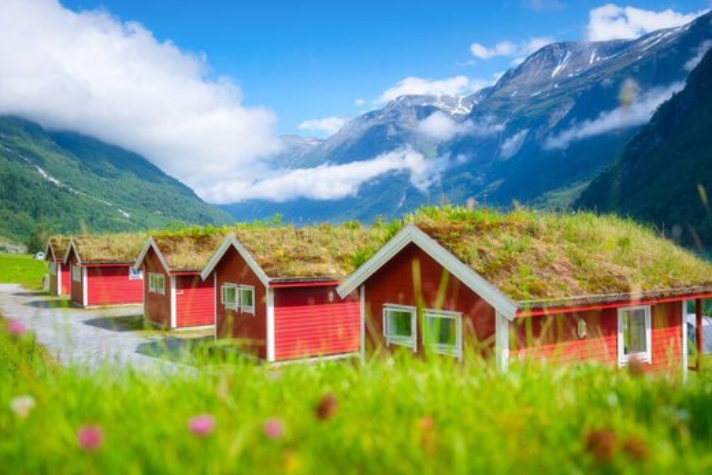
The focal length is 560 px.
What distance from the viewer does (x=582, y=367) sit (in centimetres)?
369

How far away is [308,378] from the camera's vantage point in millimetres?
3277

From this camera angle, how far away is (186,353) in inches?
149

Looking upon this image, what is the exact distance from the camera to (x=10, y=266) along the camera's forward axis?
3138 inches

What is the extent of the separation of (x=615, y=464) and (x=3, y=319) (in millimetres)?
33919

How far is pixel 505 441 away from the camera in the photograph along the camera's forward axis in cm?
213

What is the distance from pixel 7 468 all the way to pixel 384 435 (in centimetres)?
134

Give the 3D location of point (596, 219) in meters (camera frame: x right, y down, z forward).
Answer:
(6.52, -0.48, 15.08)

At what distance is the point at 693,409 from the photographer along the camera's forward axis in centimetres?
268

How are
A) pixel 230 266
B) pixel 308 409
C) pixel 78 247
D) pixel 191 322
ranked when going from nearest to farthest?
pixel 308 409, pixel 230 266, pixel 191 322, pixel 78 247

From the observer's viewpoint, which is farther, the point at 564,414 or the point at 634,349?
the point at 634,349

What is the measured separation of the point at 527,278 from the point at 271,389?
362 inches

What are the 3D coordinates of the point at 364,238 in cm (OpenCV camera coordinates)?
(37, 6, 2286)

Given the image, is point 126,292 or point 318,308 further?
point 126,292

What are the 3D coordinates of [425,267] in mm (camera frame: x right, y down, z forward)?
(1604, 702, 12928)

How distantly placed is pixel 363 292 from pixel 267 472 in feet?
44.1

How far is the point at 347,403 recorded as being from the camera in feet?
8.69

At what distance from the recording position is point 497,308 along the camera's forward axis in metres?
10.6

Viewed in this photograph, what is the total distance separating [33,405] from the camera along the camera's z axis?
8.25ft

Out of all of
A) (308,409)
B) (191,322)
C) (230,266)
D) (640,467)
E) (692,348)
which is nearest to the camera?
(640,467)

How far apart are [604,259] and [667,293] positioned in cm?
149

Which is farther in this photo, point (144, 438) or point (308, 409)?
point (308, 409)

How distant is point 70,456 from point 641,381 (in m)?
2.83
